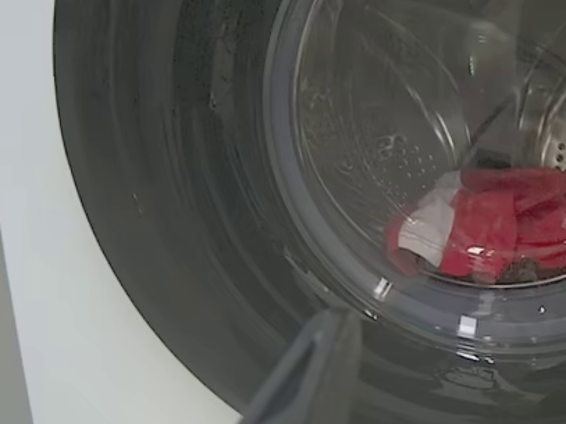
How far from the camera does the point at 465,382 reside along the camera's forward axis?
0.402m

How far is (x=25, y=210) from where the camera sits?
445mm

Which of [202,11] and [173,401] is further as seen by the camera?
[173,401]

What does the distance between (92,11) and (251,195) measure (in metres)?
0.120

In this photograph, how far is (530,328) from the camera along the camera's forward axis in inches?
16.63

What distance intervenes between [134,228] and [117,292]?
0.073 m

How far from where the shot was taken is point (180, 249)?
0.394 metres

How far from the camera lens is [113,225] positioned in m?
0.396

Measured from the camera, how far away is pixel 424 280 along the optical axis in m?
0.456

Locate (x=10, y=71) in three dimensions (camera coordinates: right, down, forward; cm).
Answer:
(-13.6, -7.4, 40.9)

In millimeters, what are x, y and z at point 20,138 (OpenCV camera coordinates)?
(-137, -40, 427)

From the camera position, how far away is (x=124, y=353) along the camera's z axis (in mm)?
468

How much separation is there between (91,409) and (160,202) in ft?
0.593

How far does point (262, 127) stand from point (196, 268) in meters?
0.085

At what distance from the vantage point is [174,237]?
1.288 ft

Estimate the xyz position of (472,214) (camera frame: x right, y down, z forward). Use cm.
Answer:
(13.0, 0.3, 46.8)

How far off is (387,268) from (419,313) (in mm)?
37

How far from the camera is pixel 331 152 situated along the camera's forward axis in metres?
0.424

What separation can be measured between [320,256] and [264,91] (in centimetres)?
10.4
